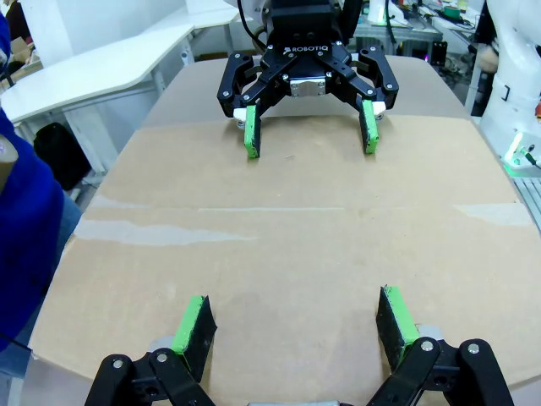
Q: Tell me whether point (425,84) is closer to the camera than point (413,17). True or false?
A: true
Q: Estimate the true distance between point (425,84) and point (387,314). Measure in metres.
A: 0.606
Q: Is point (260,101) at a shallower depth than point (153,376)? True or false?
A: false
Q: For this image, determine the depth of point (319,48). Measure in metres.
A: 0.283
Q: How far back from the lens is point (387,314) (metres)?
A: 0.131
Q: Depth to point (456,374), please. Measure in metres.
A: 0.081
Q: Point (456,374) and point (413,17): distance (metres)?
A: 1.939
